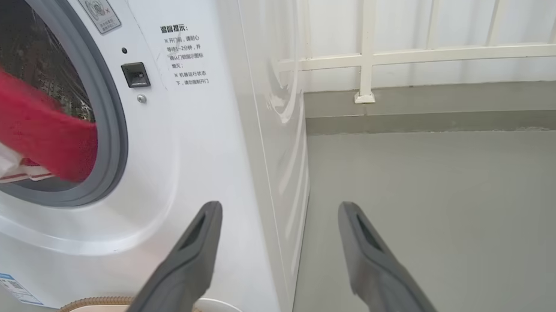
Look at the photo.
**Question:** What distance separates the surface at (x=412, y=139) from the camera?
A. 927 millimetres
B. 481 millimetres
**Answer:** A.

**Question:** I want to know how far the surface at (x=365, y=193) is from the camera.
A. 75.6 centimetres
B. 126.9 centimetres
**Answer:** A.

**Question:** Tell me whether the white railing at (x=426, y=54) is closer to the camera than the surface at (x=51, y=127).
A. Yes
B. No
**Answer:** B.

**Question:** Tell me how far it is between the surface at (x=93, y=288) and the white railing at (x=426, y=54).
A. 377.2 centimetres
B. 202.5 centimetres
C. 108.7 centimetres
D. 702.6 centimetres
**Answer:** C.

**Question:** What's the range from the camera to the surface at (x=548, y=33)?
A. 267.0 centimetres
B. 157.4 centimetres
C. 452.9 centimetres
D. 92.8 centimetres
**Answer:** D.

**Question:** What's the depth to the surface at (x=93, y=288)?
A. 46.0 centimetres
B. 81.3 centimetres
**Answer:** A.

